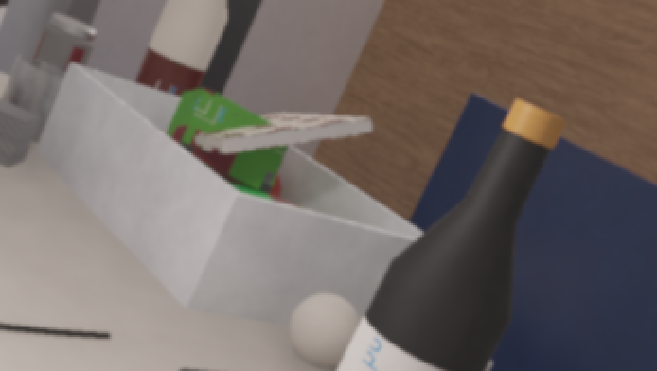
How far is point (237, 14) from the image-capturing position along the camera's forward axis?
8.035 feet

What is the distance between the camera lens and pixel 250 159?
3.679 ft

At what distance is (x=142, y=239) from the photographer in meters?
0.995

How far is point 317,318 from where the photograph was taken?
0.905 m

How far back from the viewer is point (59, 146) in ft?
3.813

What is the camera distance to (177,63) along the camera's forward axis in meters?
1.357

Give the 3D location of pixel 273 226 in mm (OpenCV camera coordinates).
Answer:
(-52, 39, 942)

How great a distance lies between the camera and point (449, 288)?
55.6 cm

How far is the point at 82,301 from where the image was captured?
82.2 cm

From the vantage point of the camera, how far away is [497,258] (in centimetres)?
56.5
